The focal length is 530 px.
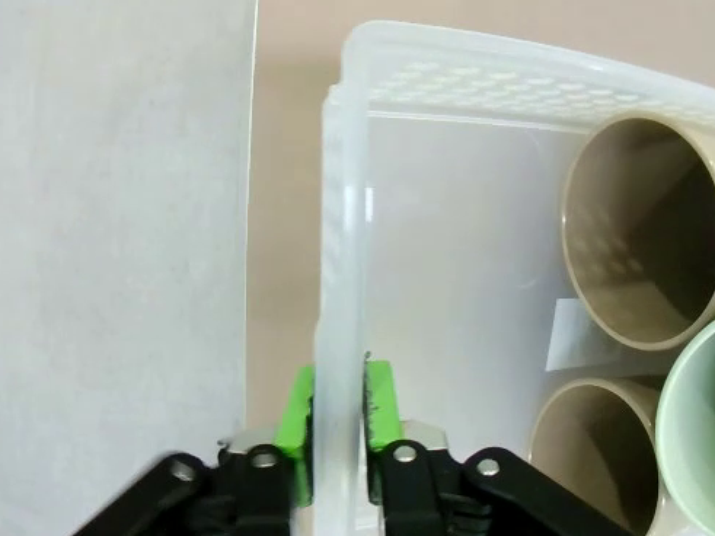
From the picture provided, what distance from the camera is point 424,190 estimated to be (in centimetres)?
22.3

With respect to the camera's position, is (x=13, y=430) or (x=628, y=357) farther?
(x=13, y=430)

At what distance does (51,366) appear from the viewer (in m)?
1.319

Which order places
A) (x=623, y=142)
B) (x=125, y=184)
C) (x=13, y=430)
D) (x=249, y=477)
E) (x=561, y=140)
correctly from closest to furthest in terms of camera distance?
(x=249, y=477) < (x=623, y=142) < (x=561, y=140) < (x=125, y=184) < (x=13, y=430)

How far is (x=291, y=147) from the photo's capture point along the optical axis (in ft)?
0.911

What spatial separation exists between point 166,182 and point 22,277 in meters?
0.544

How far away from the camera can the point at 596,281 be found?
8.79 inches

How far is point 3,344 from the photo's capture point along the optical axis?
1.324 metres

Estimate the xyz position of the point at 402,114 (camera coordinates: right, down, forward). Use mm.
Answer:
(19, -63, 210)

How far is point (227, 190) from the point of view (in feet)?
3.813

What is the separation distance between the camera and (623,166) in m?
0.220

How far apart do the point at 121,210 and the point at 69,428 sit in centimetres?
70.6

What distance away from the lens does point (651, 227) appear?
231 mm

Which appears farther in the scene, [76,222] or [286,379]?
[76,222]

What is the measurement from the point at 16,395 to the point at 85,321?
0.421 meters

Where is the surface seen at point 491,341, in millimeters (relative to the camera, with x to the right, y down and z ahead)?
(66, 36, 253)

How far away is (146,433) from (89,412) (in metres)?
0.188

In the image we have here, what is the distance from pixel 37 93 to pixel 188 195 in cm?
52.2

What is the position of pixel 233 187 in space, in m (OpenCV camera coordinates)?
(-0.278, -0.182, 1.159)

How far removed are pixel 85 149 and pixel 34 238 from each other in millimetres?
298

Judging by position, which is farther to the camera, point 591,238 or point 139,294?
point 139,294

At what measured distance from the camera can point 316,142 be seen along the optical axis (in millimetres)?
276

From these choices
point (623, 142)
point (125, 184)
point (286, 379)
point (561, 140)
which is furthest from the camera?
point (125, 184)
